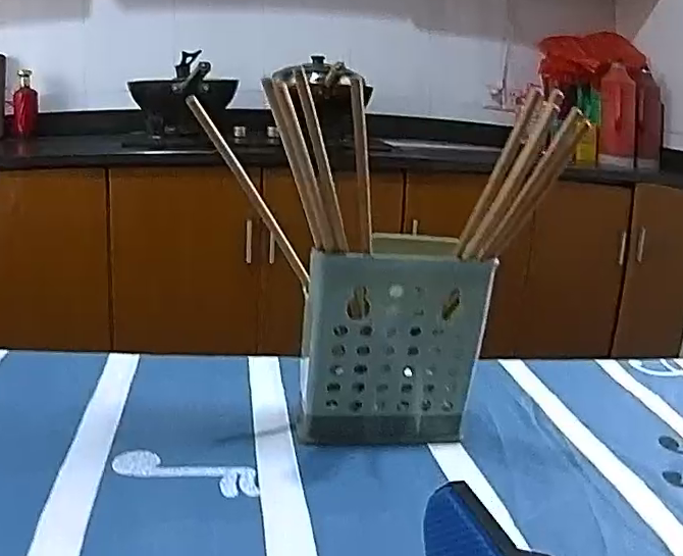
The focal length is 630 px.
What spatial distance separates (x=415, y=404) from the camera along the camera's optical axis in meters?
0.461

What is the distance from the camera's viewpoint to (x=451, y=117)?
2228mm

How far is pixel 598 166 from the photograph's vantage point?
1.957 m

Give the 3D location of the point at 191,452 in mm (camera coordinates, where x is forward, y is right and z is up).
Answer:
(422, -103, -123)

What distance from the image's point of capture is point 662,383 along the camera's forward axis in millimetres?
636

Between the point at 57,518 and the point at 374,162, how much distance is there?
4.521 feet

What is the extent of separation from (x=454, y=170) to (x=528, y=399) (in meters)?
1.183

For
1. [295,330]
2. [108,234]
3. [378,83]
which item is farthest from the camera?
[378,83]

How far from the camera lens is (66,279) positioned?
147.1 cm

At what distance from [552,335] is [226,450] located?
5.375ft

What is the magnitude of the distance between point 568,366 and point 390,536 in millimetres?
382

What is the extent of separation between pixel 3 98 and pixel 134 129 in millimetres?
448

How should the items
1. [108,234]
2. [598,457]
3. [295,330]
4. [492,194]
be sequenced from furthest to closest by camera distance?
[295,330], [108,234], [598,457], [492,194]

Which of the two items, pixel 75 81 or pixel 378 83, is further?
pixel 378 83

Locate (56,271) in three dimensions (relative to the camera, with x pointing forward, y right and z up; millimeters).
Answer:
(1459, -707, 20)

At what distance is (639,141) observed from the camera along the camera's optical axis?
205.7cm

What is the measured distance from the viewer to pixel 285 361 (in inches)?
23.55

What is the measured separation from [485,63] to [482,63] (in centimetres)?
1.4

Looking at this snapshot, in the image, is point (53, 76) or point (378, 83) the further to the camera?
point (378, 83)

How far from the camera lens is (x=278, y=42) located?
2.013 metres

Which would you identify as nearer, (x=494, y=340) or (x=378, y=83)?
(x=494, y=340)

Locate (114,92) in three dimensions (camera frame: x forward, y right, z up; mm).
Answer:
(1908, -716, 620)

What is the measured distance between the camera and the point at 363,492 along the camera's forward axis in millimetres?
397
